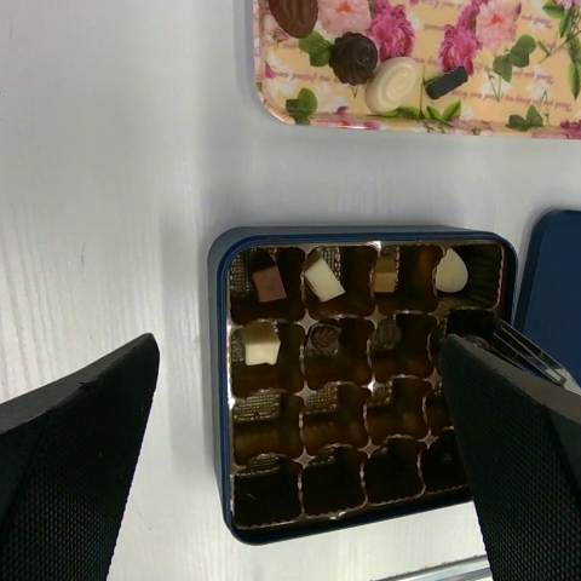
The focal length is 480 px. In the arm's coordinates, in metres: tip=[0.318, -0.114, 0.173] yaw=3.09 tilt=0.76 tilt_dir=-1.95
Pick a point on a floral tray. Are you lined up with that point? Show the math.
Floral tray: at (559, 69)
Going straight down, the gripper lands at: (230, 283)
Gap right in the image ≈ 0.234 m
Gap up in the image ≈ 0.142 m
Image right, in the arm's axes = (cos(yaw), sin(yaw)) = (cos(3.09), sin(3.09)) = (-0.999, 0.052)
Image up, in the arm's axes = (-sin(yaw), cos(yaw)) = (-0.052, -0.999)
Move = gap right · image right + gap up · image up = 0.234 · (-0.999, 0.052) + 0.142 · (-0.052, -0.999) = (-0.241, -0.130) m
Goal = tip + move = (0.318, -0.114) + (-0.241, -0.130) = (0.077, -0.244) m
Length of the move = √((-0.241)² + (-0.130)²) = 0.274 m
Lined up (within 0.02 m)? 0.274 ≥ 0.02, so no
